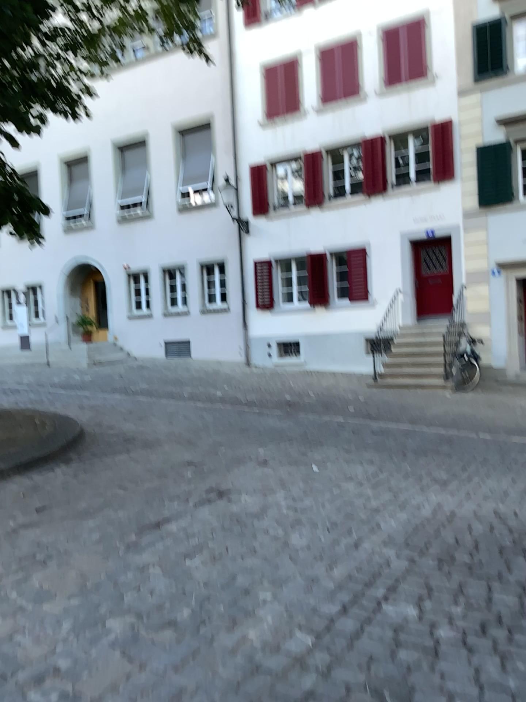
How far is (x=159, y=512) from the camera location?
417 cm

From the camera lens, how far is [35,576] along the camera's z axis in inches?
122

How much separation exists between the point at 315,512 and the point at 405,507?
731 millimetres

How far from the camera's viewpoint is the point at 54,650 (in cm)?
239

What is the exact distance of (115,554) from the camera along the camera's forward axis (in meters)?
3.42

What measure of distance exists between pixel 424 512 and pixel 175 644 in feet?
8.09

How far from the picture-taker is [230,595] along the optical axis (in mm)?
2908

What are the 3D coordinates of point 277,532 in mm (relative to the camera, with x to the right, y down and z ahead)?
(98, 1246, 3863)

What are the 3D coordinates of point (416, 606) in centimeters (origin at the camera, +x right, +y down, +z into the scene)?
(75, 128, 284)

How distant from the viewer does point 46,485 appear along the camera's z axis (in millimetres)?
4770

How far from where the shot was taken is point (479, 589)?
9.97 feet

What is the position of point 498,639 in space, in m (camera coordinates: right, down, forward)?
(1.03, 1.28, 2.54)

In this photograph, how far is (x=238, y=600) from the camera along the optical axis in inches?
112

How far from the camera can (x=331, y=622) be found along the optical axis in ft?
8.73
